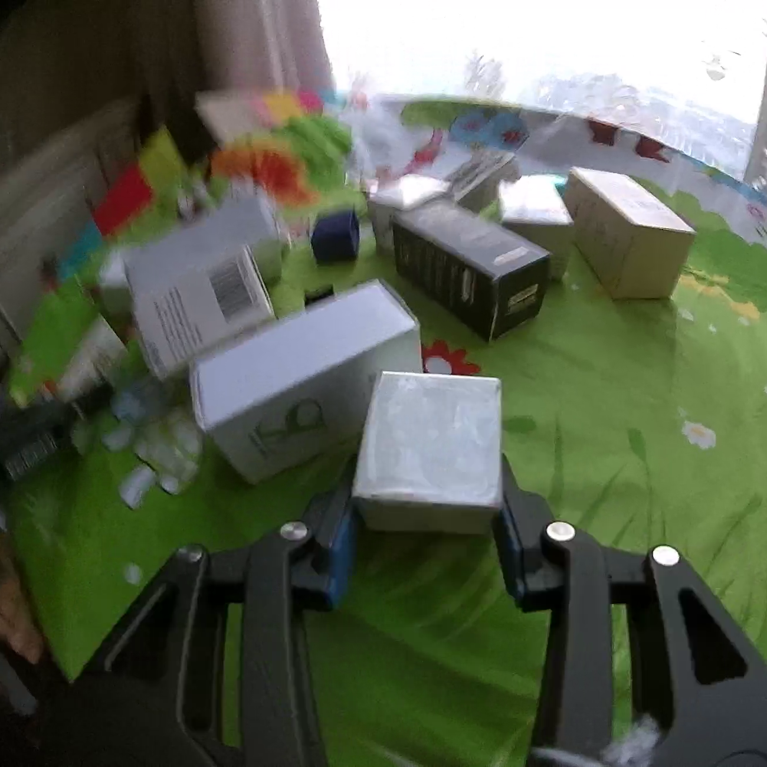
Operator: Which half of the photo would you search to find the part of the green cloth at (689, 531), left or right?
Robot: Right
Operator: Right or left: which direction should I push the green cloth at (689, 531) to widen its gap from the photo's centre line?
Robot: Right
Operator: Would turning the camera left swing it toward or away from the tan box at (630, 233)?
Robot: Away from
